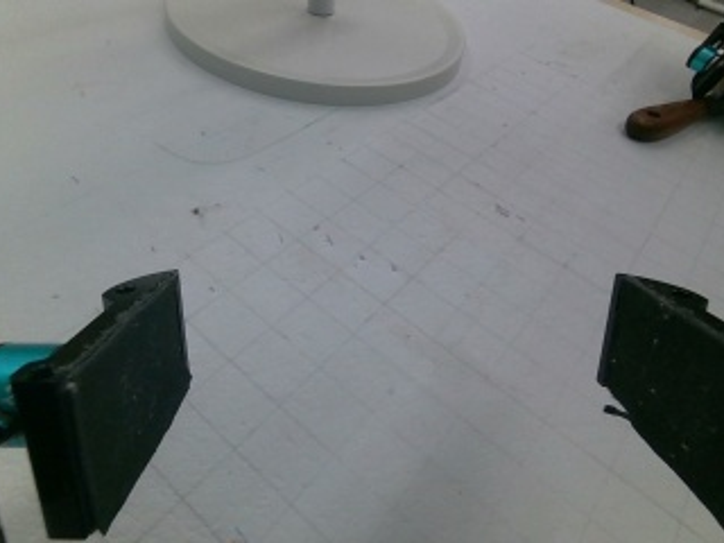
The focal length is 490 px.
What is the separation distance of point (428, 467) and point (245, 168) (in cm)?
15.8

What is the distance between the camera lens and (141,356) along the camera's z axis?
0.255 ft

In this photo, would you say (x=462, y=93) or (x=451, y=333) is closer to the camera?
(x=451, y=333)

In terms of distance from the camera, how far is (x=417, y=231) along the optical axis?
226 mm

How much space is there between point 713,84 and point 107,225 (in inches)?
15.40

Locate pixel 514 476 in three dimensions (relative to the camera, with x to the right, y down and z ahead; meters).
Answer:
(0.049, 0.066, 0.159)

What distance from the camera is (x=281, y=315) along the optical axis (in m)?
0.184

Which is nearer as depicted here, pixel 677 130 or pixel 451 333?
pixel 451 333

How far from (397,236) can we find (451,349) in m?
0.060

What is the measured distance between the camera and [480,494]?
15.3 centimetres

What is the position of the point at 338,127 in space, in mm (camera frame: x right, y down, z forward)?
(-13, -80, 272)

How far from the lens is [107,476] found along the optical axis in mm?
66

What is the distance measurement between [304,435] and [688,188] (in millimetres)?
269

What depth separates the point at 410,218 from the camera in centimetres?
23.2

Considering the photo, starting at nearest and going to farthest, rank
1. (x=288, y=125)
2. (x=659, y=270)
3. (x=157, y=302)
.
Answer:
(x=157, y=302) → (x=659, y=270) → (x=288, y=125)

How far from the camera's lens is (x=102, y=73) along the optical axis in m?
0.270

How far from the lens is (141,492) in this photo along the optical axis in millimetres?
136
